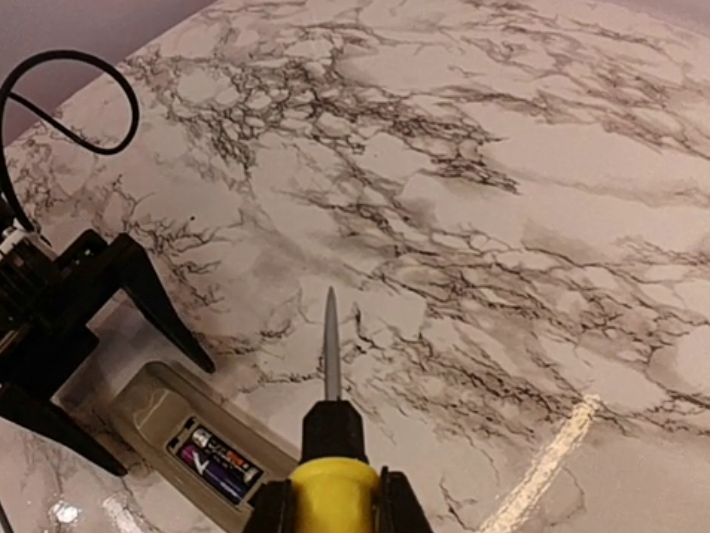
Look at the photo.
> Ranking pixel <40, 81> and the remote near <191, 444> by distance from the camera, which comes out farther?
pixel <40, 81>
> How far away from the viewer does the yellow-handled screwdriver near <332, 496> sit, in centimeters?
9 cm
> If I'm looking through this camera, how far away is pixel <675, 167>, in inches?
12 in
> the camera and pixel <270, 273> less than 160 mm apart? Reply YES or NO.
NO
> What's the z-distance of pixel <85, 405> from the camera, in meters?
0.29 m
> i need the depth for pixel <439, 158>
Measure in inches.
14 in
